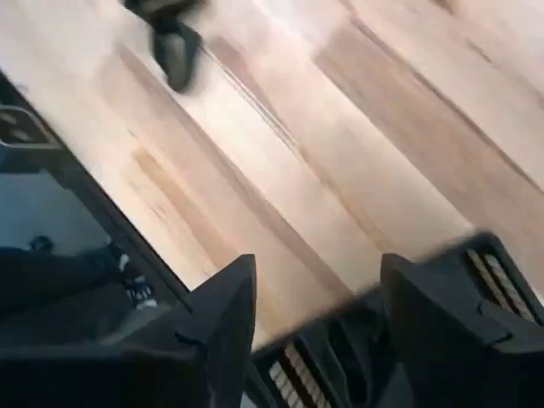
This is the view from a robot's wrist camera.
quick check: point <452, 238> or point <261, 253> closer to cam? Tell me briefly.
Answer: Closer: point <452, 238>
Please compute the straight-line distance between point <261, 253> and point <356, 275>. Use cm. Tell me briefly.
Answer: Around 7.0 cm, point to point.
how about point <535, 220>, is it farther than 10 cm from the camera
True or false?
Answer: True
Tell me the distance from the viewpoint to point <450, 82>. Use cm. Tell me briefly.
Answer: Close to 22.4 cm.
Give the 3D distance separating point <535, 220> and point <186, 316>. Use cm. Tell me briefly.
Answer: Best guess: 23.2 cm.
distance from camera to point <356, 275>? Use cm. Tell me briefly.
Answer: Its depth is about 25.1 cm.
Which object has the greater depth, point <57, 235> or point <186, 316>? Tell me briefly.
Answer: Point <57, 235> is farther.
